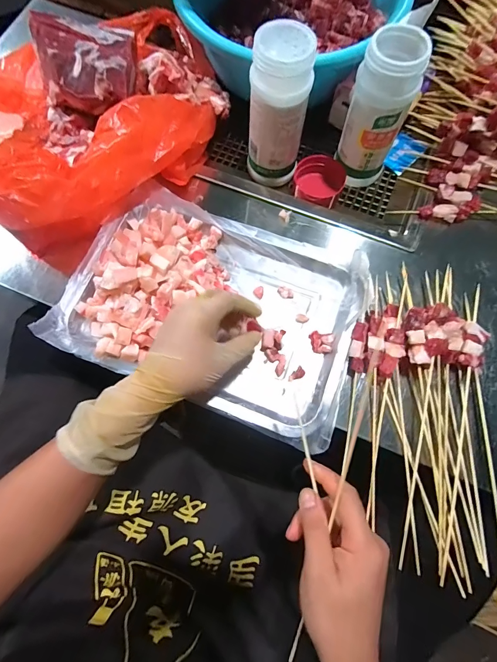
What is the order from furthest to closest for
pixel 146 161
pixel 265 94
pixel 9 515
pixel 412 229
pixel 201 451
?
1. pixel 201 451
2. pixel 412 229
3. pixel 146 161
4. pixel 265 94
5. pixel 9 515

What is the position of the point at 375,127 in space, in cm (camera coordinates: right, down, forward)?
(13.8, -22.1, 37.2)

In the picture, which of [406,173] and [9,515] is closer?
[9,515]

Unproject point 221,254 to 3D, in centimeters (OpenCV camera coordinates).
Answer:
(-3.2, -9.1, 40.8)

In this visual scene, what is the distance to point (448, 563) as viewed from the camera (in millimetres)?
316

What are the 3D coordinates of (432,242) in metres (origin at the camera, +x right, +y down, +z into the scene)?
(0.226, -0.108, 0.421)

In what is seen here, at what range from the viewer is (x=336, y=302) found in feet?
1.269

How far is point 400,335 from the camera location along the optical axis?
35.3cm

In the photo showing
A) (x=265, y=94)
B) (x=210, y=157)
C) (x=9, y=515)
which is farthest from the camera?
(x=210, y=157)

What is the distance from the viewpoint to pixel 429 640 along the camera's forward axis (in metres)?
0.362

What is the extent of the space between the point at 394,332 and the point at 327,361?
7.4 centimetres

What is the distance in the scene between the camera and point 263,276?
0.402m

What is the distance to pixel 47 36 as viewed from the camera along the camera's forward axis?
0.378 metres

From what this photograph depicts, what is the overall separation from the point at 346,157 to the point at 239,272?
0.195 metres

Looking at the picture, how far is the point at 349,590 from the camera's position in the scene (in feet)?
0.756

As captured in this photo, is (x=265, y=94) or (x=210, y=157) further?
(x=210, y=157)

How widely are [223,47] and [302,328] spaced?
1.211 ft

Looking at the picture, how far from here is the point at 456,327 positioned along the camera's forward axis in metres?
0.363

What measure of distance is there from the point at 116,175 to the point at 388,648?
561 millimetres

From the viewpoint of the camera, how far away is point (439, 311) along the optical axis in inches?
13.34

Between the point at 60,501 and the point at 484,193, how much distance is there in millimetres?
572

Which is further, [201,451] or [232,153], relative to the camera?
[201,451]

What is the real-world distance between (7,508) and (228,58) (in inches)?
22.05
